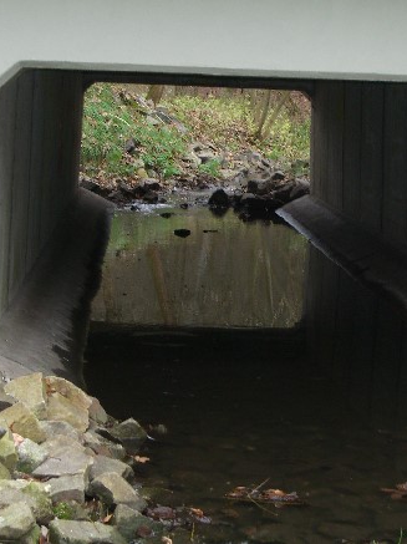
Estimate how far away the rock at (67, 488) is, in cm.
671.9
